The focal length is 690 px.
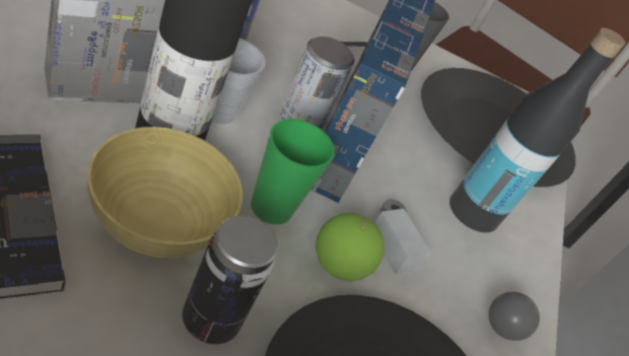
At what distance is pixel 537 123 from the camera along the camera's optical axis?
815mm

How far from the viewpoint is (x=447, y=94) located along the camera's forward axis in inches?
44.48

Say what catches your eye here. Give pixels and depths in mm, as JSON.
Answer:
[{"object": "box", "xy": [105, 14], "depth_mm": 757}, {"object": "block", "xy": [402, 241], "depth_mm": 818}, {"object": "bowl", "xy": [162, 191], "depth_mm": 780}, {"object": "cup", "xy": [287, 175], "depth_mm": 745}]

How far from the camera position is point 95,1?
0.741 meters

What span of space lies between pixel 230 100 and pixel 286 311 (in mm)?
285

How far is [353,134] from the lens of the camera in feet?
2.639

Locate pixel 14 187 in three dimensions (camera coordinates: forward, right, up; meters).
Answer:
(0.697, -0.310, -0.010)

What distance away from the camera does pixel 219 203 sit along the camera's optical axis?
765 millimetres

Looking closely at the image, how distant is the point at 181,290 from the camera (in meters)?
0.707

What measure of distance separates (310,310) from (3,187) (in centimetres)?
34.3

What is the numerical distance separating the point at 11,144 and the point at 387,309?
17.67 inches

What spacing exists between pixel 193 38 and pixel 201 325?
290mm

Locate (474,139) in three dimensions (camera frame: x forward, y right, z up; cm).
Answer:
(107.6, 24.7, 6.0)

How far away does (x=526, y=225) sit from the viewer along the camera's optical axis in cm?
98.2

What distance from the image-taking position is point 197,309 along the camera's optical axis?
645mm
